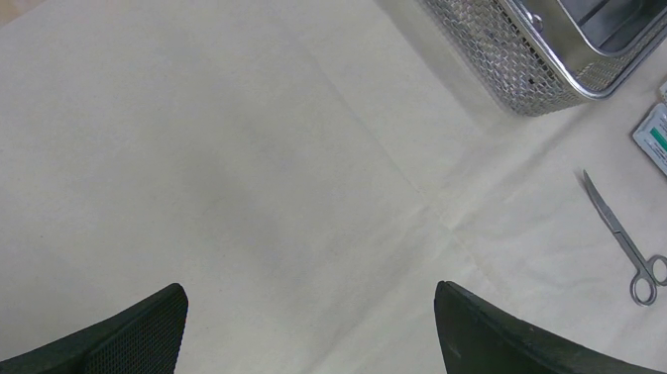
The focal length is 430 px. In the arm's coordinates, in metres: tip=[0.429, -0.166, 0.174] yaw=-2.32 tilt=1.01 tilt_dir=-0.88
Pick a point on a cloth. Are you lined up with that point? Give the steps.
Cloth: pixel (261, 150)
Going straight down, the gripper lands at: (264, 291)
Gap right in the image ≈ -0.005 m
Gap up in the image ≈ 0.099 m
Image right, in the arm's axes = (cos(yaw), sin(yaw)) = (cos(-2.32), sin(-2.32)) = (-0.681, -0.732)
Image up, in the arm's axes = (-sin(yaw), cos(yaw)) = (0.732, -0.681)
Move = gap right × image right + gap up × image up = -0.005 × (-0.681, -0.732) + 0.099 × (0.732, -0.681) = (0.076, -0.064) m
Goal = tip + move = (0.429, -0.166) + (0.076, -0.064) = (0.505, -0.230) m
Length of the move = √(0.076² + (-0.064)²) = 0.099 m
Lined up (within 0.02 m)? 0.099 ≥ 0.02, so no
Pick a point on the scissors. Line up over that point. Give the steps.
Scissors: pixel (643, 262)
Going straight down, the gripper lands at: (264, 291)
Gap right in the image ≈ 0.337 m
Gap up in the image ≈ 0.027 m
Image right, in the arm's axes = (cos(yaw), sin(yaw)) = (cos(-2.32), sin(-2.32)) = (-0.681, -0.732)
Image up, in the arm's axes = (-sin(yaw), cos(yaw)) = (0.732, -0.681)
Move = gap right × image right + gap up × image up = 0.337 × (-0.681, -0.732) + 0.027 × (0.732, -0.681) = (-0.210, -0.265) m
Goal = tip + move = (0.429, -0.166) + (-0.210, -0.265) = (0.219, -0.431) m
Length of the move = √((-0.210)² + (-0.265)²) = 0.338 m
Lined up before moving (within 0.02 m)? 0.338 ≥ 0.02, so no
